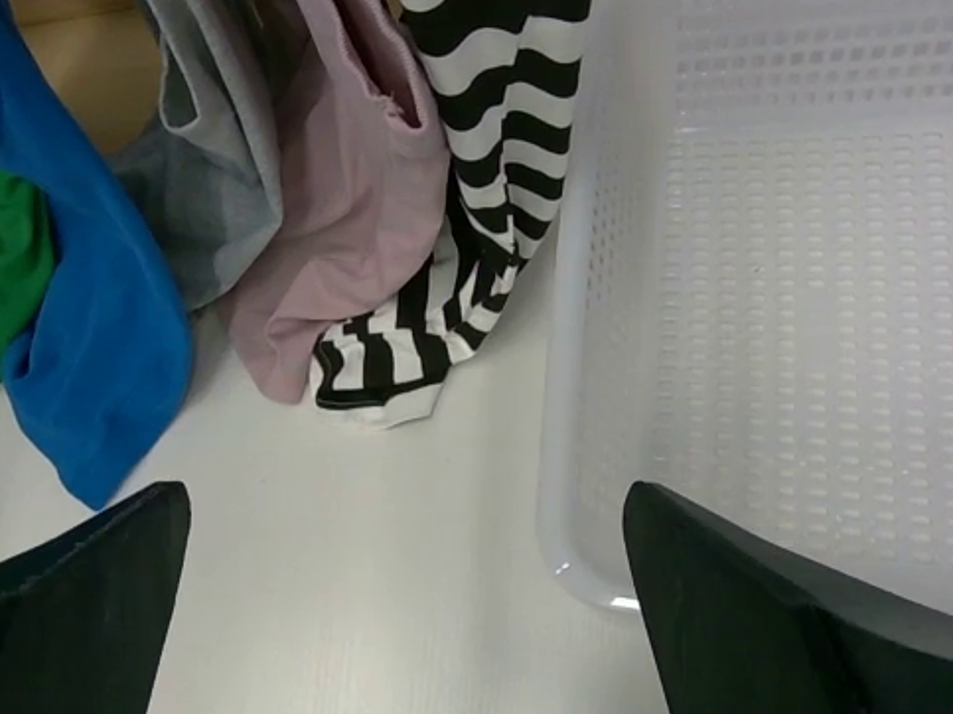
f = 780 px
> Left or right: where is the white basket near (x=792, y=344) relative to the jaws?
The white basket near (x=792, y=344) is positioned to the gripper's right.
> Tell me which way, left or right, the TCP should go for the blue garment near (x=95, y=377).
Relative to my fingers, the blue garment near (x=95, y=377) is on my left.
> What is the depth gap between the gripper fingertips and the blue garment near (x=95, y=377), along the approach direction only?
The along-axis distance from the fingertips to the blue garment near (x=95, y=377) works out to 26.1 centimetres.
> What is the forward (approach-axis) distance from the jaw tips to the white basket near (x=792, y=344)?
Counting only the direction the gripper points, the white basket near (x=792, y=344) is ahead of the jaw tips by 22.1 centimetres.
